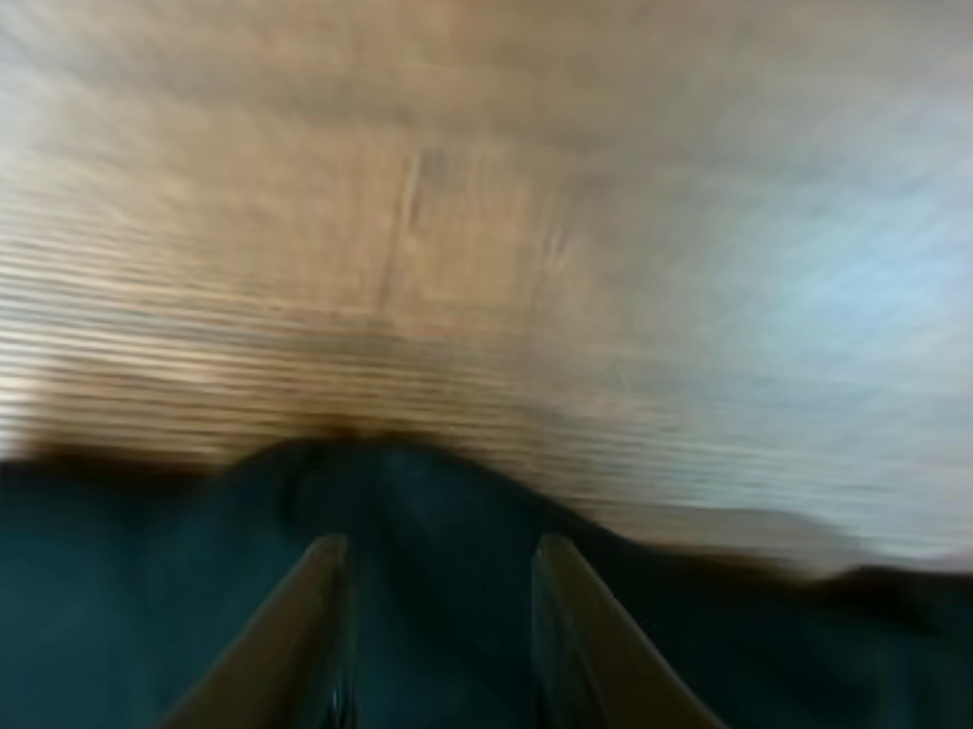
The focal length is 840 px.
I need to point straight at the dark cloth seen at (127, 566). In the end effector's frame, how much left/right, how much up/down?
Go 0.065 metres left and 0.053 metres down.

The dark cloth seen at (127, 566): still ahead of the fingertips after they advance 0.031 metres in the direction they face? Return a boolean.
True

